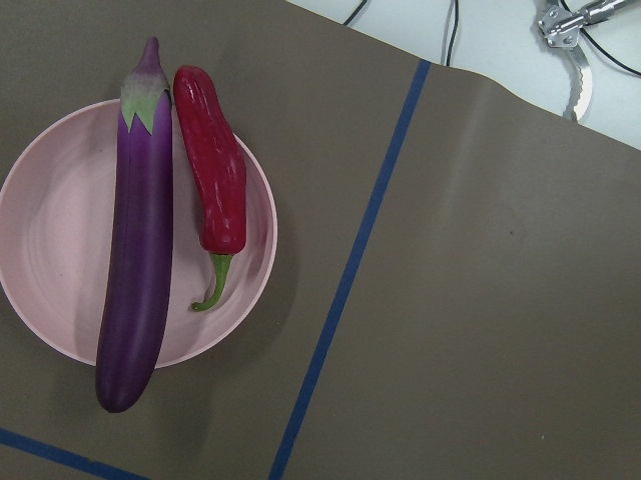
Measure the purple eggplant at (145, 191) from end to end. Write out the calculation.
Real size ≈ 24.7 cm
Edge pixels: (125, 409), (158, 51)
Apparent size = sqrt((158 - 125)^2 + (409 - 51)^2) = 360 px
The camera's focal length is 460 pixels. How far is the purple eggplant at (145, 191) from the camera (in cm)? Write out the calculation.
Depth = focal length * real size / apparent size = 460 * 24.7 / 360 = 31.6 cm
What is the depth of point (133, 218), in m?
0.313
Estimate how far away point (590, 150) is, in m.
0.413
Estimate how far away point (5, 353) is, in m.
0.349
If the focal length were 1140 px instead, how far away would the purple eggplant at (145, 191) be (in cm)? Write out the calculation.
Depth = focal length * real size / apparent size = 1140 * 24.7 / 360 = 78.2 cm
